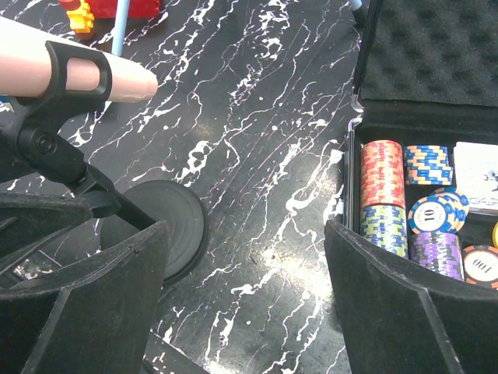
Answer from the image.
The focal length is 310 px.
### Approach-axis distance from fingertips to the microphone, please. (Unit: cm)
That'd be 5.9 cm.

### In the left-right direction, how far is the microphone from the fingers (cm)?
It's 10.5 cm left.

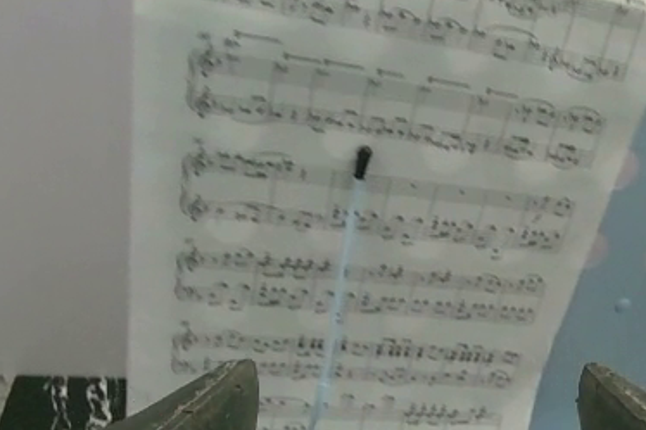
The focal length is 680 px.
### Approach-axis distance from fingertips to the page at x=460, y=28, please. (Unit: cm)
That'd be 15.9 cm.

### In the left-right direction, how far is the page at x=460, y=28 from the fingers (cm)?
It's 1.4 cm right.

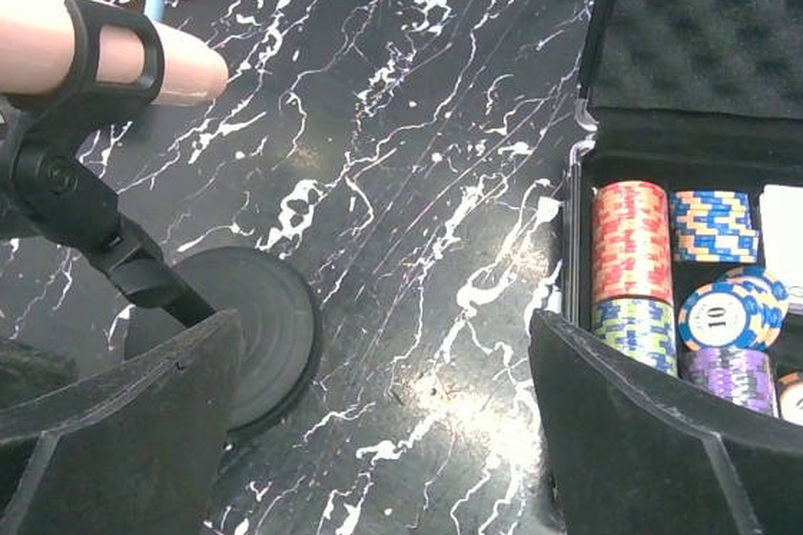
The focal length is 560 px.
### Approach-axis distance from fingertips to the microphone, please. (Unit: cm)
That'd be 5.6 cm.

### In the left-right direction, how far is the microphone from the fingers (cm)?
It's 9.9 cm left.

